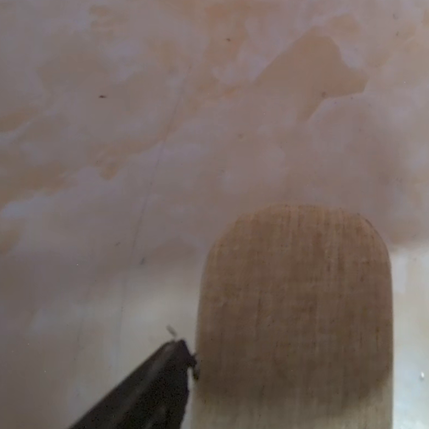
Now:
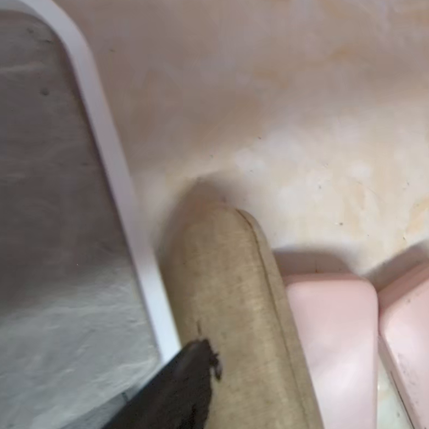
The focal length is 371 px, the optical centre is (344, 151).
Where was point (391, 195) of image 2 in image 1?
out of view
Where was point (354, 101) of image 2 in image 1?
out of view
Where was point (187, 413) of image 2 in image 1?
on the gripper
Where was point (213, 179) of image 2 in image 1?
out of view
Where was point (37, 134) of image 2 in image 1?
out of view
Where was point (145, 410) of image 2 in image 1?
on the gripper
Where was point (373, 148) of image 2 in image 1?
out of view
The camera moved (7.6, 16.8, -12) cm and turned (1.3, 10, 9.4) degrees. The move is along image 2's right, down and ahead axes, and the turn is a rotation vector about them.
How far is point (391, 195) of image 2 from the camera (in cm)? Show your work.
Match in image 1: out of view, so can't triangulate
Depth by eye ~ 28.5 cm
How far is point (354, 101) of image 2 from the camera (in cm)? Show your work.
Match in image 1: out of view, so can't triangulate
Depth by eye ~ 28.3 cm
